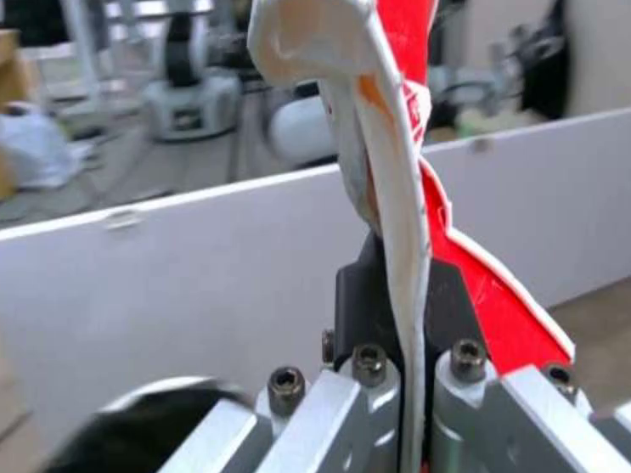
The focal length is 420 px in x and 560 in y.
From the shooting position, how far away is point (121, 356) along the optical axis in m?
0.754

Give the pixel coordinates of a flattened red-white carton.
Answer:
[387, 121]

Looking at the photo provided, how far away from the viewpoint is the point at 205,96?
2.350 metres

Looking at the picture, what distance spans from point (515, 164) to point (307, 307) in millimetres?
516

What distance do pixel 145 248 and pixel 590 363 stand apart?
3.307 ft

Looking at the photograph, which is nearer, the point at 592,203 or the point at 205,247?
the point at 205,247

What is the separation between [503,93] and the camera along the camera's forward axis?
1.158 metres

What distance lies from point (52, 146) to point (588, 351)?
90.57 inches

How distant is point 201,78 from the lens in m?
2.347

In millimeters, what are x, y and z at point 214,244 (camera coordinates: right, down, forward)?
(-173, 11, 735)

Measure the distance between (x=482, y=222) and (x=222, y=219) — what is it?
1.853ft

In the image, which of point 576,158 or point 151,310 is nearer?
point 151,310

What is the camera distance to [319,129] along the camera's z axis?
1.194m

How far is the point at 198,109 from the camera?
235.7cm

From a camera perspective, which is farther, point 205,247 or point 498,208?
point 498,208

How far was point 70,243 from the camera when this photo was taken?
0.680m

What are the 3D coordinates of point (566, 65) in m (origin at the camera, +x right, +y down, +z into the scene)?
(0.966, -0.495, 1.518)

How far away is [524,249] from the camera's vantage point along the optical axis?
0.971 metres
